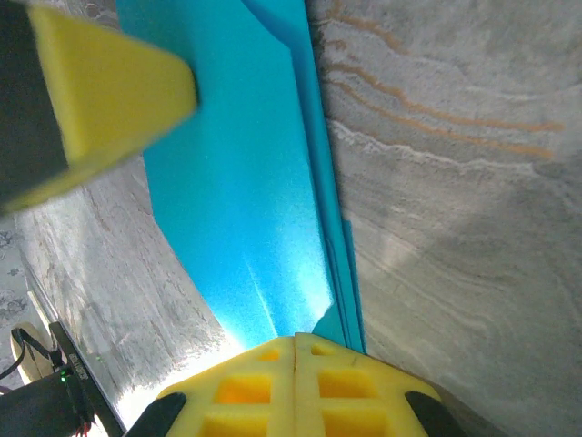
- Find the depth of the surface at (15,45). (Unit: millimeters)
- About 76 mm
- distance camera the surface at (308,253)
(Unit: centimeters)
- About 8.3 cm
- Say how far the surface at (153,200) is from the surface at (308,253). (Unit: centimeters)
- About 8.8 cm
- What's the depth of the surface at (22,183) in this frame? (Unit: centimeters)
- About 8.2 cm
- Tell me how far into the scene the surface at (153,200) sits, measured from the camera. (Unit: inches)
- About 5.7 in
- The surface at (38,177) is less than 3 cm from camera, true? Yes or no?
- No
